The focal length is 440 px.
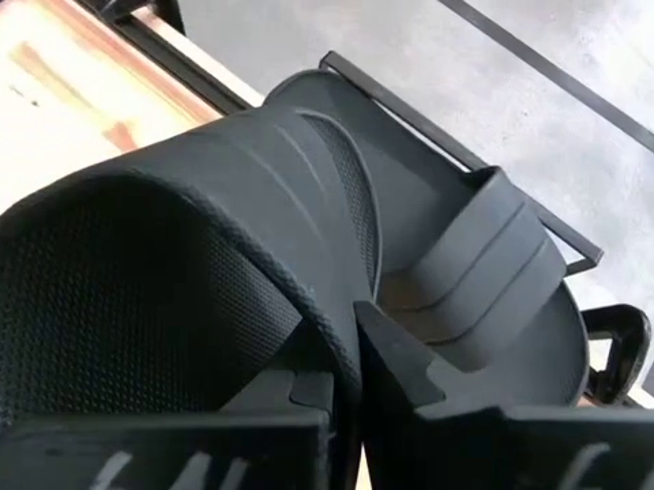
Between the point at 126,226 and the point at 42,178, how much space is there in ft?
1.177

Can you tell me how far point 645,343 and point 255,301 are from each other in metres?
0.418

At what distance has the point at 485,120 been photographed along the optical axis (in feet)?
5.286

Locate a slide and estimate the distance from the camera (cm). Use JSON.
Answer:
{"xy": [267, 217], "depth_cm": 8.3}

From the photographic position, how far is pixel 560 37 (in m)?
1.794

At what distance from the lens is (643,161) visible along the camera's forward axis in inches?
66.32

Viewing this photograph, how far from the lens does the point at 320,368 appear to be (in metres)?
0.071

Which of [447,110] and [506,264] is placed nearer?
[506,264]

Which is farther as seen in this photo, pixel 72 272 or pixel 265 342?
pixel 265 342

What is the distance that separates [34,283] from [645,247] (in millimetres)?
1879

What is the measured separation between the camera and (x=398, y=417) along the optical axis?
2.63 inches

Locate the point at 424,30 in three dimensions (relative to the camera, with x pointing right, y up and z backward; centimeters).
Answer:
(36.3, 80.6, -168.0)

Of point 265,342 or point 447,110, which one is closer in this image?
point 265,342

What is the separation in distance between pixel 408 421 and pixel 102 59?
0.498m

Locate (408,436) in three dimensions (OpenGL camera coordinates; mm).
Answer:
(11, -27, -63)

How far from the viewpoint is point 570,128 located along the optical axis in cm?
166.8

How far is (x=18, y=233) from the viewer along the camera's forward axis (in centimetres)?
9.3

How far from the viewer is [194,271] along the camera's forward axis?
0.127 m
